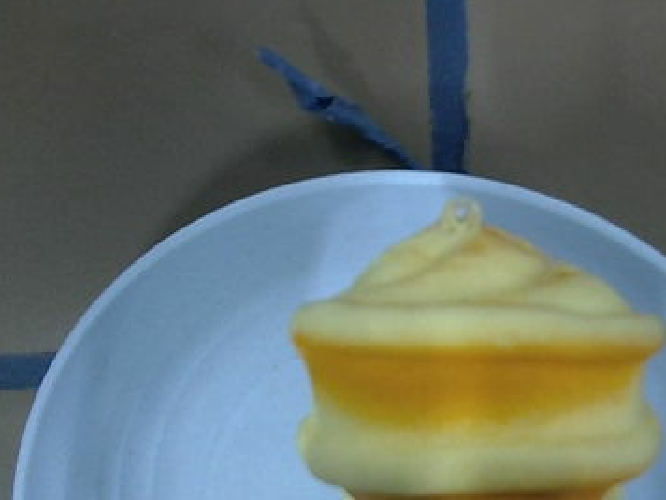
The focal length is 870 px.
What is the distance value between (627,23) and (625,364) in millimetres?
104

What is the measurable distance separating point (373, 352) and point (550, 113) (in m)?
0.107

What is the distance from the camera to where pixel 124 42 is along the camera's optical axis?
22.3 cm

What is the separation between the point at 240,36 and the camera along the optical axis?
218 mm

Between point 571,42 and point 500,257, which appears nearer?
point 500,257

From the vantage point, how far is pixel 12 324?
243mm

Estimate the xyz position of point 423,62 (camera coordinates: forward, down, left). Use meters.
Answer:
(0.212, -0.045, -0.022)

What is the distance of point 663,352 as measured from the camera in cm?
20.5

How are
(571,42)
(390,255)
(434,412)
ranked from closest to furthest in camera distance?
(434,412) < (390,255) < (571,42)

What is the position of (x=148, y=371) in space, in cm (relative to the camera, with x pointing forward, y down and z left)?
(22.7, 3.1, 4.7)

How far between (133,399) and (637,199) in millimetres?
137

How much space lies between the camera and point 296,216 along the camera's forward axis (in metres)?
0.204

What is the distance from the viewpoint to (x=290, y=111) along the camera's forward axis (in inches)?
8.64

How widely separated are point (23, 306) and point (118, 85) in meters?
0.066

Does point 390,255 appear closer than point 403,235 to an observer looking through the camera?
Yes

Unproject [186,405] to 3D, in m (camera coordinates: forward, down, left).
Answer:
(0.234, 0.041, 0.039)

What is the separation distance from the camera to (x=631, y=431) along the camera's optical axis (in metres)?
0.131

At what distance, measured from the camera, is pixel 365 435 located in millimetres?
127

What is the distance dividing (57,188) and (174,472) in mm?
82

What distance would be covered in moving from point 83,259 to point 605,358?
0.500 ft

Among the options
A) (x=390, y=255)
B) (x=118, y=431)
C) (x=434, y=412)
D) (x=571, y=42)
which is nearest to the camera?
(x=434, y=412)

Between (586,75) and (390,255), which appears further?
(586,75)

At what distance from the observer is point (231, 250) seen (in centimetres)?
20.9
